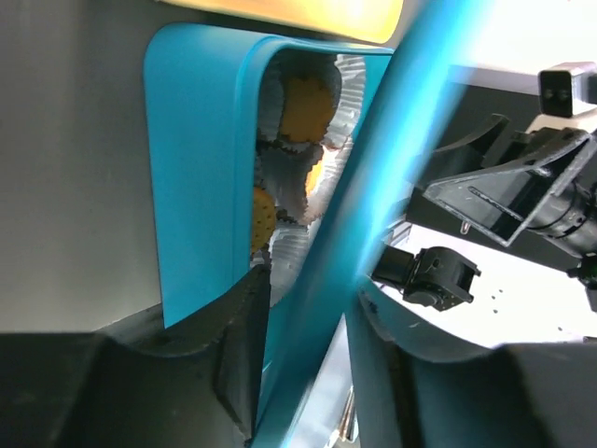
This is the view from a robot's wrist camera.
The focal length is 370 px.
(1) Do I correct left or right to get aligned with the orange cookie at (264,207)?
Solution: left
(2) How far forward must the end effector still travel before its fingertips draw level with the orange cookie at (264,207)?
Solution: 5.9 centimetres
